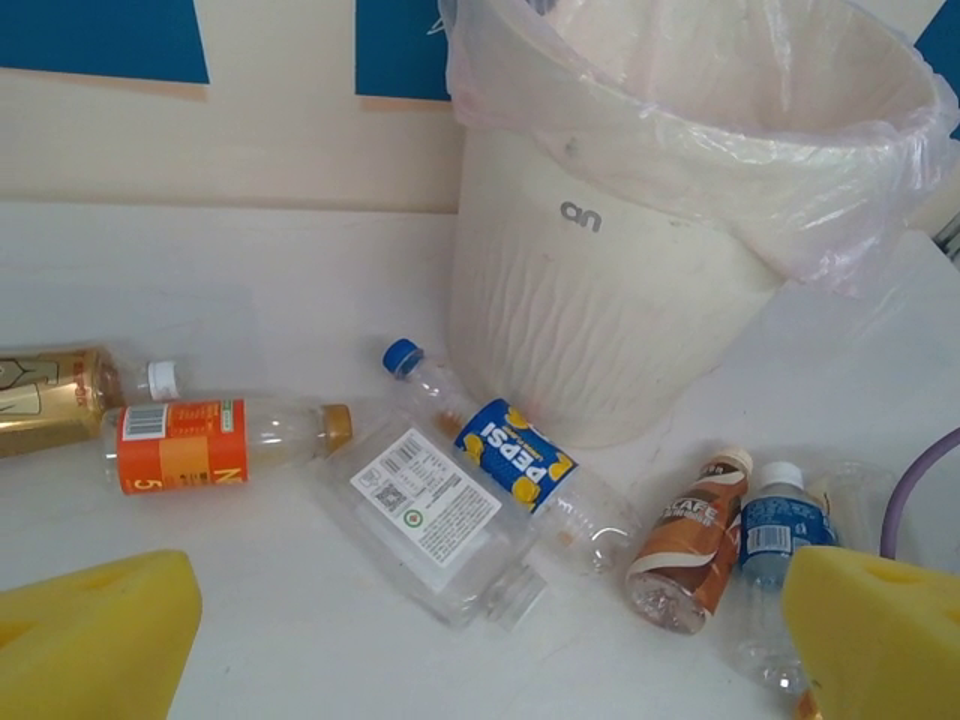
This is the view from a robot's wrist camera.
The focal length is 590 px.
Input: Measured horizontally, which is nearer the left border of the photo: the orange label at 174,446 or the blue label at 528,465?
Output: the orange label
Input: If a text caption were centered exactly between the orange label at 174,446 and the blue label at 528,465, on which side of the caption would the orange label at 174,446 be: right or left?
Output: left
